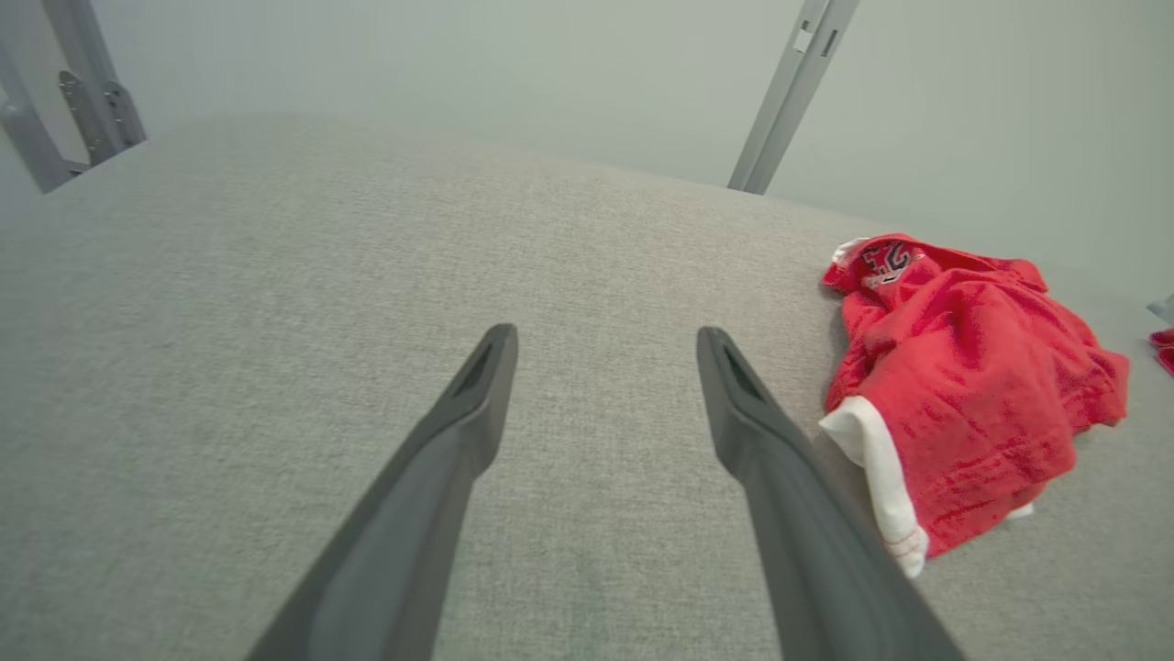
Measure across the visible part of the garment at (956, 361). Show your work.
True size ≈ 16.2 cm
Endpoints: (887, 234), (1033, 501)
Apparent size = √((1033 - 887)² + (501 - 234)²) = 304 px
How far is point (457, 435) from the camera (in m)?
0.075
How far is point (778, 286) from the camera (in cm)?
30.5
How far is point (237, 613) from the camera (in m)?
0.130
